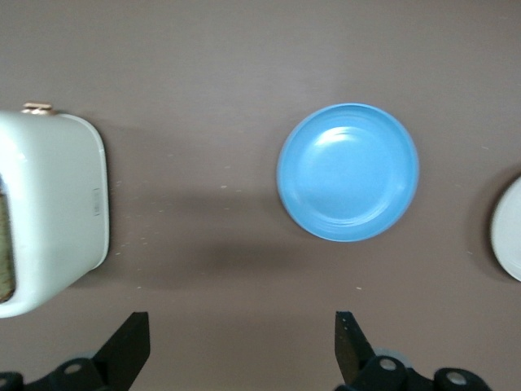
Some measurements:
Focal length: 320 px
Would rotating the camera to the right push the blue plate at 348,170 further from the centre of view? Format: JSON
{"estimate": "no"}

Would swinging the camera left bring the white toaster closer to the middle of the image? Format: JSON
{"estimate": "yes"}

